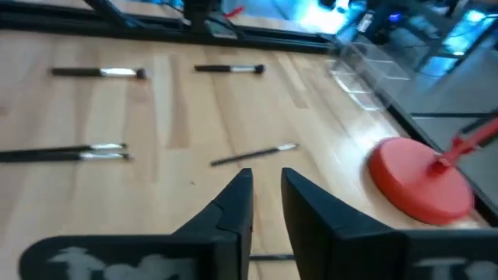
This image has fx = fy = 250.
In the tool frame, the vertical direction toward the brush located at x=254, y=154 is down.
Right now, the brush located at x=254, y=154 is 10 inches from the gripper tips.
